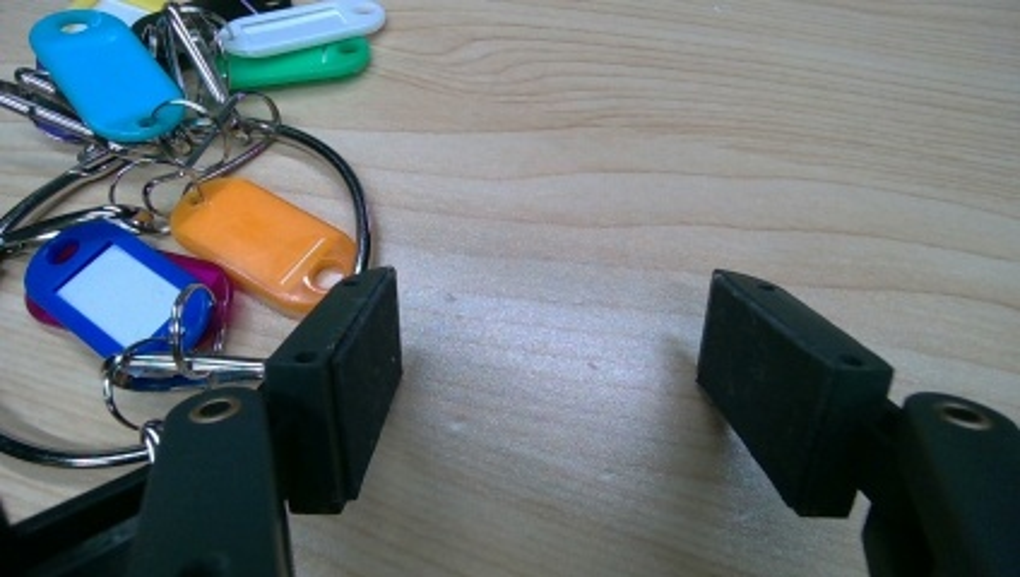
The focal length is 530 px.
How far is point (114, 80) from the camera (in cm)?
12.5
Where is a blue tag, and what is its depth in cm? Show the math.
Position in the image: (111, 78)
Edges: (73, 102), (141, 45)
Apparent size = √((141 - 73)² + (102 - 45)²) = 89 px
True size ≈ 2.2 cm
Distance from the camera = focal length · true size / apparent size = 530 · 2.2 / 89 = 13.1 cm
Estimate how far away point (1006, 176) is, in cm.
13.5
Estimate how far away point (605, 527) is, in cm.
9.5
